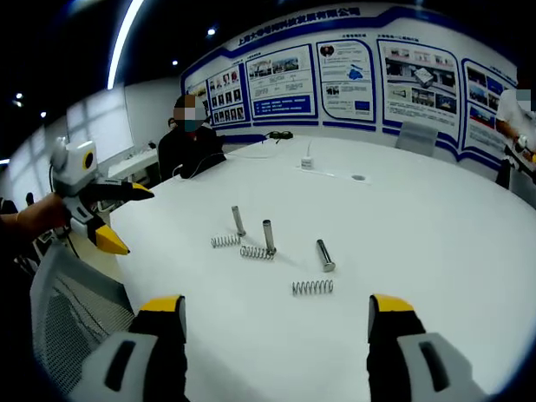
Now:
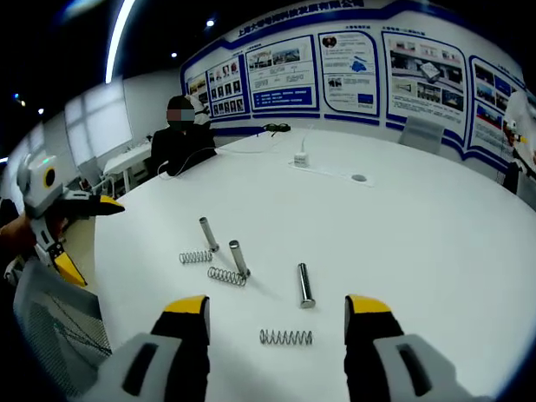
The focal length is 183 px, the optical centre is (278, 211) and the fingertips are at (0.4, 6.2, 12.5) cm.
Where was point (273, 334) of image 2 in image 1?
[302, 285]
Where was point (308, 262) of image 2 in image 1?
[325, 239]
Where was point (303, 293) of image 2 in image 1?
[324, 259]
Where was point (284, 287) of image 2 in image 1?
[307, 258]
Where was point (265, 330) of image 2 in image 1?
[296, 282]
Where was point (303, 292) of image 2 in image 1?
[323, 259]
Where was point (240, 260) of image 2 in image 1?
[270, 237]
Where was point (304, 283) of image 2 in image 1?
[324, 253]
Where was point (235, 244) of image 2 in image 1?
[267, 222]
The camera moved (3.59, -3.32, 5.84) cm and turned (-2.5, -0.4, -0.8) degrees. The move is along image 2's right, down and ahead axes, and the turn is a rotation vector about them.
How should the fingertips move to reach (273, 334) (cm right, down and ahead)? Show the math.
Match in image 1: (302, 285)
Lens distortion: too large to triangulate
Depth ≈ 15.8 cm
Right of the camera ≈ -0.5 cm
Down from the camera ≈ 12.7 cm
Offset = (right, down, depth) − fingertips = (-0.5, 12.7, 15.8) − (0.4, 6.2, 12.5) = (-0.9, 6.5, 3.3) cm
Between the fingers? no
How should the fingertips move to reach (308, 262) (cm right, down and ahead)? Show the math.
Match in image 1: (325, 239)
Lens distortion: small
Corrected for the turn = (325, 239) rotated by (2.5, 0.4, 0.8) degrees = (326, 232)
Shift in y = 232 − 262 = -30 px
Pixels from centre = 232 − 211 = 21 px
Depth = (focal length × move down − pixels from centre × move ahead) / shift = (183 × (-3.32) − 21 × 5.84) / (-30) = (-607.56 − 122.64) / (-30) = -730.2 / (-30) = 24.3 cm
Right of the camera ≈ 4.2 cm
Down from the camera ≈ 7.1 cm
Offset = (right, down, depth) − fingertips = (4.2, 7.1, 24.3) − (0.4, 6.2, 12.5) = (3.8, 0.9, 11.8) cm
Between the fingers? no
